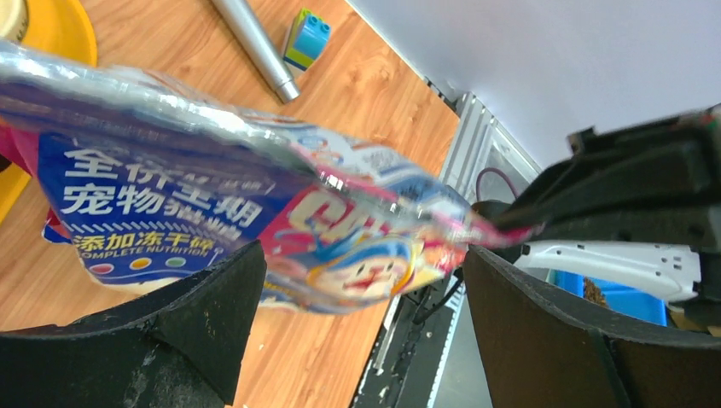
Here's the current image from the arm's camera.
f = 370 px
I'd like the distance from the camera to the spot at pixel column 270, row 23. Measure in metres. 0.478
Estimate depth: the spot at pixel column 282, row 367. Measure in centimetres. 41.0
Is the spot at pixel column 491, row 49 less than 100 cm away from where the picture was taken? Yes.
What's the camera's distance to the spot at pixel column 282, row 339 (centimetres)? 41.5
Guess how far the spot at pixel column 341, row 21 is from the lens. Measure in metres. 0.548
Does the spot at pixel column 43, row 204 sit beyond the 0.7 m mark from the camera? No.
